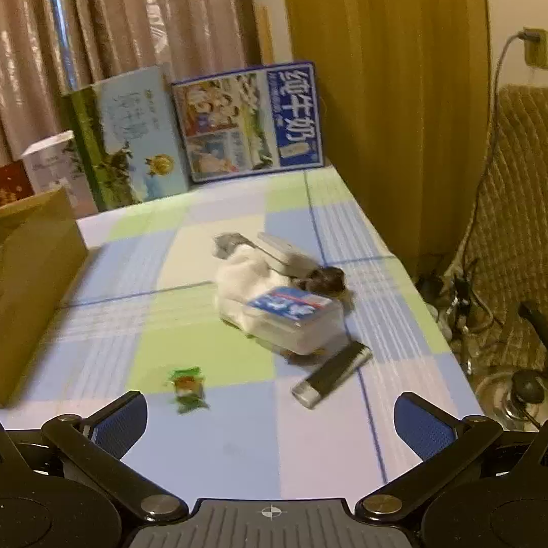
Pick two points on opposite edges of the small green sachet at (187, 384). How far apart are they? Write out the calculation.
Physical size ≈ 4.0 cm
Endpoints: (184, 368), (194, 410)
Size in the image = √((194 - 184)² + (410 - 368)²) = 43 px
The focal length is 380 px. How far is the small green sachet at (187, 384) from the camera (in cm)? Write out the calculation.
Depth = focal length · physical size / size in the image = 380 · 4.0 / 43 = 35.3 cm
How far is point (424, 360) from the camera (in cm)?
32.6
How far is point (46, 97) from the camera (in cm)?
129.3
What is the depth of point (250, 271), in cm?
40.7
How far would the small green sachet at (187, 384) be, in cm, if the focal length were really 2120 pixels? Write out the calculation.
Depth = focal length · physical size / size in the image = 2120 · 4.0 / 43 = 197.2 cm
